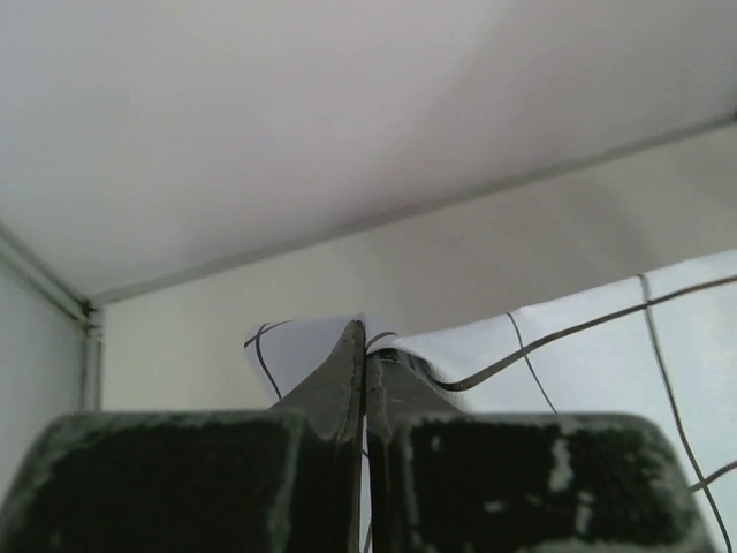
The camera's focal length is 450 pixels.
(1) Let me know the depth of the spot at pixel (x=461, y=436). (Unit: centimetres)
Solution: It's roughly 3.3 centimetres from the lens.
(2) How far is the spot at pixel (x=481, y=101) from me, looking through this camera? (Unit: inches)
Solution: Looks like 24.1 inches.
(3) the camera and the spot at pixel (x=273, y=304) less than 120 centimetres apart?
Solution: Yep
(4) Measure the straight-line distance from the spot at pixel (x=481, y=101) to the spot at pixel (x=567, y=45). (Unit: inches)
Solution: Estimated: 5.0 inches.
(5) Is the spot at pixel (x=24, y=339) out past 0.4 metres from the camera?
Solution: Yep
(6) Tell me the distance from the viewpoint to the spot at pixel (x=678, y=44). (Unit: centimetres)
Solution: Looks like 64.3 centimetres.
